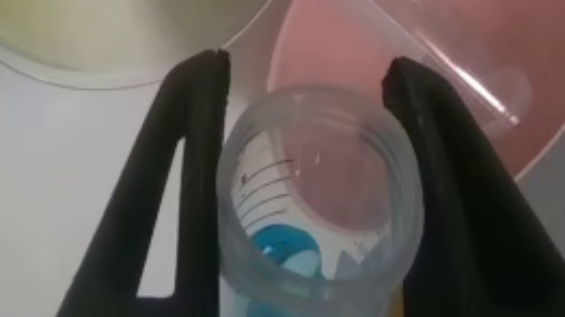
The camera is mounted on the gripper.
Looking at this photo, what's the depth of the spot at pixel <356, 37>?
about 289 mm
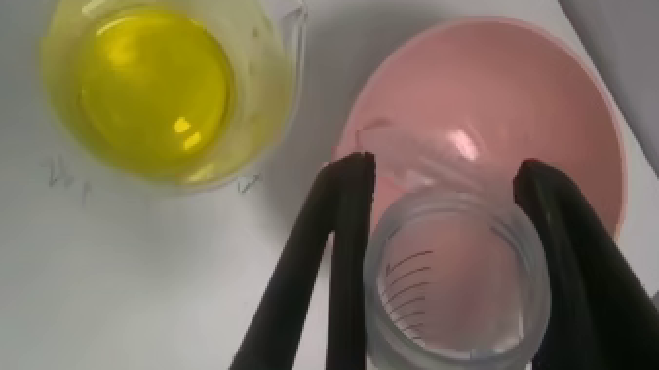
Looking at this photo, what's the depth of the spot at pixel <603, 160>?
about 300 mm
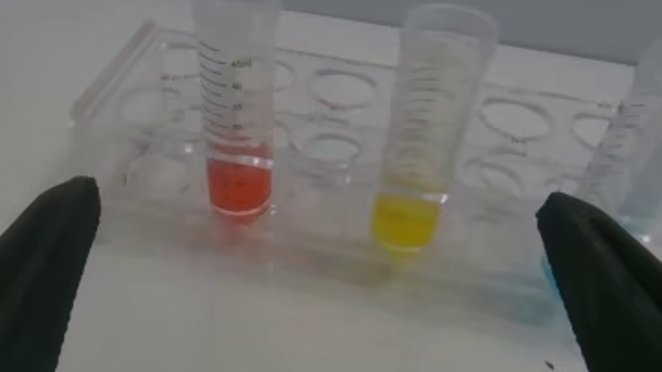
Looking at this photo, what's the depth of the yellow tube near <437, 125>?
about 226 mm
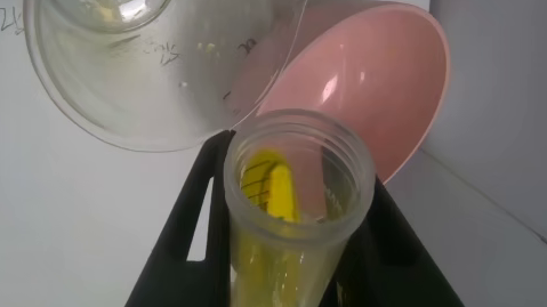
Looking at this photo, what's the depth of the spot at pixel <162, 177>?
about 269 mm
